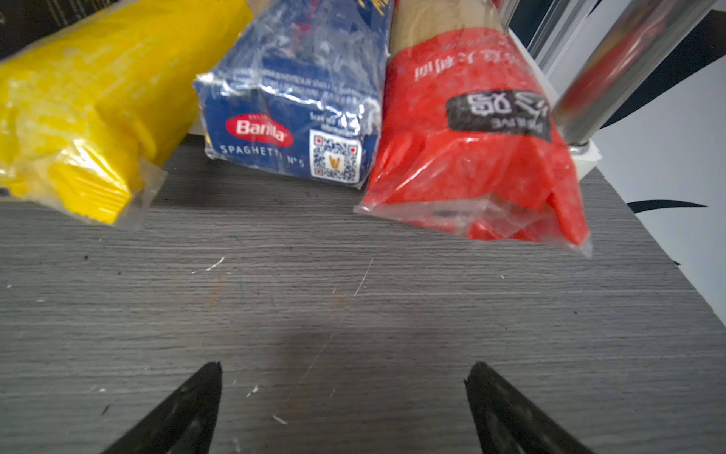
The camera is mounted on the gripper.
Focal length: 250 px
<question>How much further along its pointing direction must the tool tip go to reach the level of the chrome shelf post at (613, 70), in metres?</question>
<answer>Roughly 0.073 m.</answer>
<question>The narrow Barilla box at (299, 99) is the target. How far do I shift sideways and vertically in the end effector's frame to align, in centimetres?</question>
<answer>Shift 1.5 cm to the left and 8.6 cm up.</answer>
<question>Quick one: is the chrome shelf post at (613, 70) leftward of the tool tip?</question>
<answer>no</answer>
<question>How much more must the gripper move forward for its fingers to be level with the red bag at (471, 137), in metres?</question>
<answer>Approximately 0.020 m.</answer>
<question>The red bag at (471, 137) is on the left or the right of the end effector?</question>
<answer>For the red bag at (471, 137), it's right.</answer>
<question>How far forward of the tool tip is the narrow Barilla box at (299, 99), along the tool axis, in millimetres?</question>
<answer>About 34 mm.</answer>
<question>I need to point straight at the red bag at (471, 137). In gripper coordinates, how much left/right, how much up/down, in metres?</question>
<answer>The sideways and vertical offset from the gripper's axis to the red bag at (471, 137) is 0.040 m to the right and 0.076 m up.</answer>
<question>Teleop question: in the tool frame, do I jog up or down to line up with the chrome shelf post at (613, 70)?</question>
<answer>In the end effector's frame, the vertical direction toward the chrome shelf post at (613, 70) is up.</answer>
